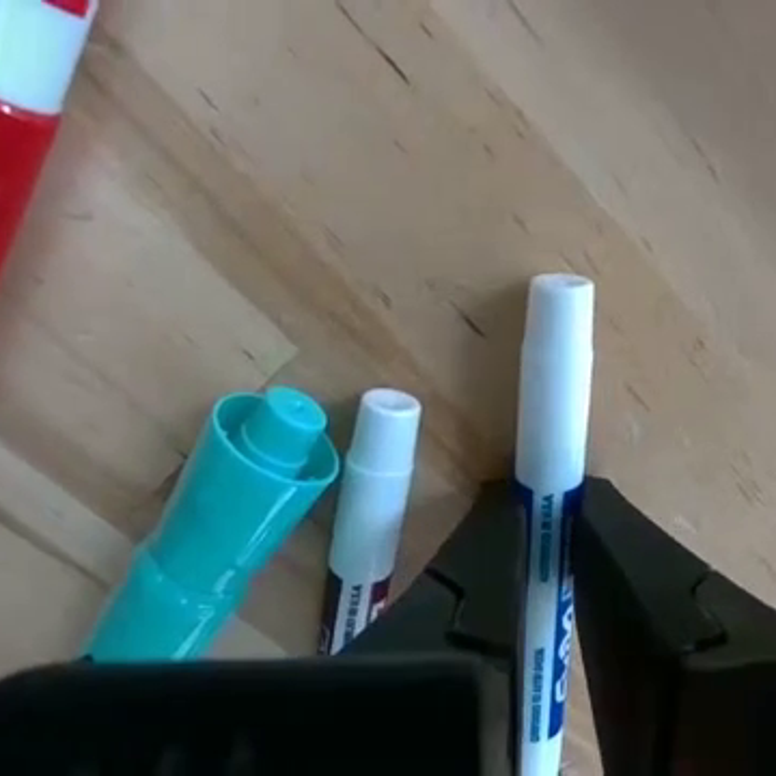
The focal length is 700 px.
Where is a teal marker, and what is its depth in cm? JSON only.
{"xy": [259, 473], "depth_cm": 9.0}
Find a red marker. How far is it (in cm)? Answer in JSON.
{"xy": [20, 35], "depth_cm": 7.2}
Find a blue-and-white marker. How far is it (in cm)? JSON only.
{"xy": [555, 354], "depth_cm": 9.2}
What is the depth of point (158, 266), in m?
0.090
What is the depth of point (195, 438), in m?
0.101
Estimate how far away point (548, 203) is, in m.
0.089
